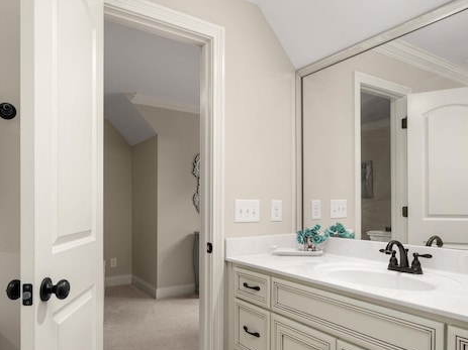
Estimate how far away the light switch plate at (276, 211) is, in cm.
204.5
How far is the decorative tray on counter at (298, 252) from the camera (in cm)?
183.3
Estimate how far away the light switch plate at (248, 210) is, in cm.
190.3
